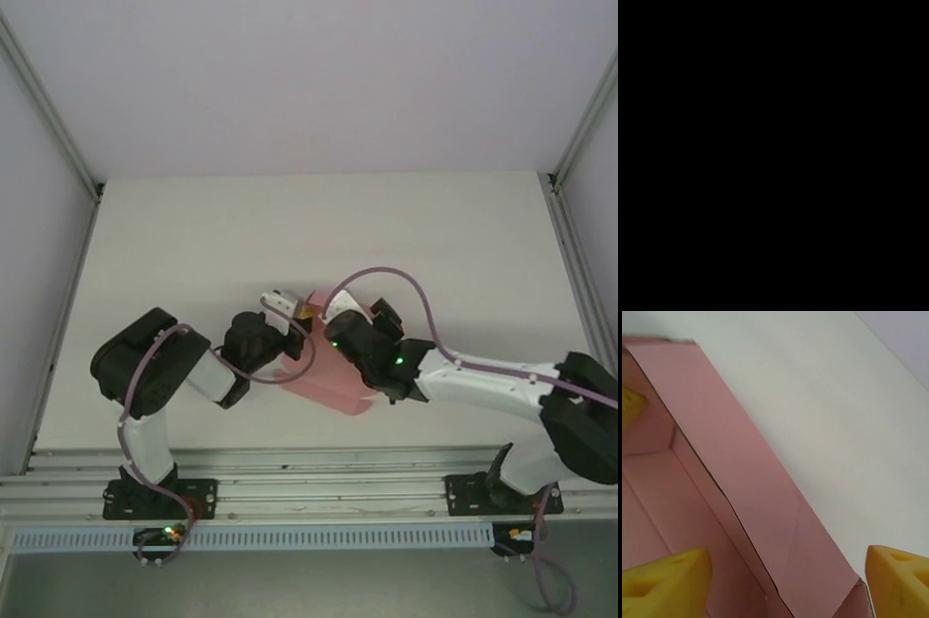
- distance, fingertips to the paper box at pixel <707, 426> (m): 0.066
